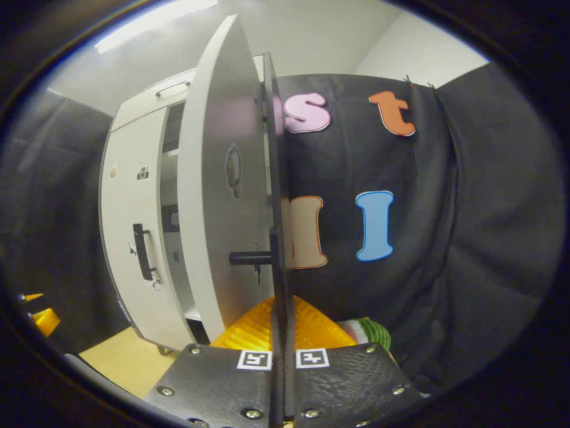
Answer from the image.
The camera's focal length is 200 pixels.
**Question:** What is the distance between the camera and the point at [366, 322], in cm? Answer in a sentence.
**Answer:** The range from the camera to the point at [366, 322] is 54.3 centimetres.

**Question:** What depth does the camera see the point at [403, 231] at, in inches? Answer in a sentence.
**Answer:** Along the camera's viewing axis, the point at [403, 231] is 26.7 inches out.

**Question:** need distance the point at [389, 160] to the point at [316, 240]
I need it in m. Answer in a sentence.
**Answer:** The distance from the point at [389, 160] to the point at [316, 240] is 0.481 metres.

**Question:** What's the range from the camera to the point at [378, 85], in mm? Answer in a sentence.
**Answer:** The camera is separated from the point at [378, 85] by 643 millimetres.

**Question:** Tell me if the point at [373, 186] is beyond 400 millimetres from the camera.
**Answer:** Yes.

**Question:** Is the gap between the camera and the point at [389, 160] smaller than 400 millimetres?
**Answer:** No.

